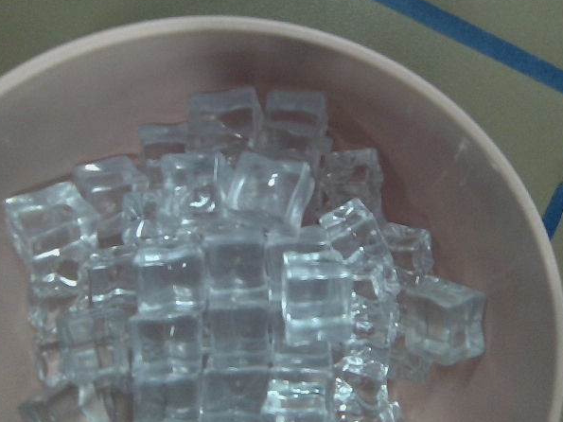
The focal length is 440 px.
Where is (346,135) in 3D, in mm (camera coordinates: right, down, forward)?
(24, -27, 160)

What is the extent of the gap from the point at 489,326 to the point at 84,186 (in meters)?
0.153

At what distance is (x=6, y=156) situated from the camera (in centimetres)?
12.7

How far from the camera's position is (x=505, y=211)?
0.130m

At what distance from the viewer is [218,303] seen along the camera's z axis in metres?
0.154

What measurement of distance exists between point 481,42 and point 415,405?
0.555 feet

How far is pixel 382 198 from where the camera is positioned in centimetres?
17.5

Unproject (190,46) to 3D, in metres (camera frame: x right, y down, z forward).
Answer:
(-0.024, -0.044, 0.116)

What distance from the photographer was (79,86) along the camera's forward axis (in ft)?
0.390

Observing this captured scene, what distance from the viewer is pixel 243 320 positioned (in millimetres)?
156

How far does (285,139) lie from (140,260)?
6.6 cm

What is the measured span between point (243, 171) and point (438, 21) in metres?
0.131

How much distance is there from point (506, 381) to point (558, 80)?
6.03 inches

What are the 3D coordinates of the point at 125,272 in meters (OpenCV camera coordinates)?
(-0.056, 0.022, 0.156)

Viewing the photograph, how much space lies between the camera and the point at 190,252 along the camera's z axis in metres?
0.151

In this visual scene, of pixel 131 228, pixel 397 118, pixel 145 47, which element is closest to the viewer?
pixel 145 47

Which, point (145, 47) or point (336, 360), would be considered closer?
point (145, 47)

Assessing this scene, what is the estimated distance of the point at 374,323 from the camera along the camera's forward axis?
0.546ft

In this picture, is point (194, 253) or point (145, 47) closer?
point (145, 47)

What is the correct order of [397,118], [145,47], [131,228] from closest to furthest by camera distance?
[145,47]
[397,118]
[131,228]

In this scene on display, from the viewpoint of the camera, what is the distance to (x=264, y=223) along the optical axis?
151mm

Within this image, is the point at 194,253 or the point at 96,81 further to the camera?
the point at 194,253

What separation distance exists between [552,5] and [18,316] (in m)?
0.276
